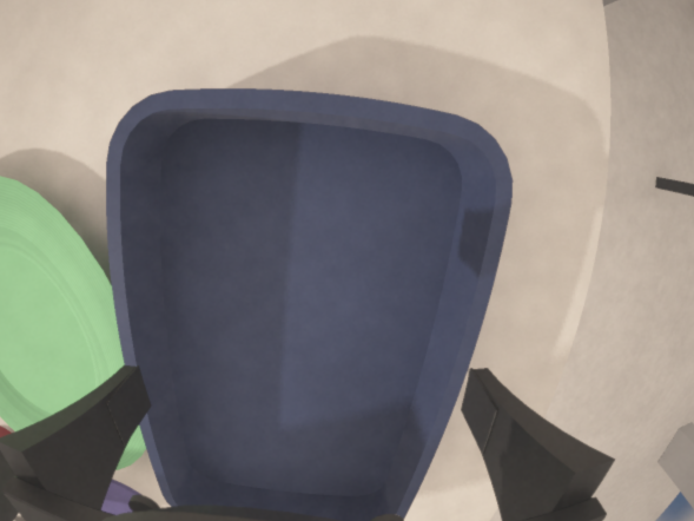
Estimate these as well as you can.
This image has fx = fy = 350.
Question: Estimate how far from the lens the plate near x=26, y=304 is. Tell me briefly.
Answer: The plate near x=26, y=304 sits about 152mm away.

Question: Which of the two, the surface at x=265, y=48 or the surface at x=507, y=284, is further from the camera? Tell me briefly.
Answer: The surface at x=507, y=284, it's more distant.

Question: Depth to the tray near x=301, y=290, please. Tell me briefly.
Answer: It's 158mm away.

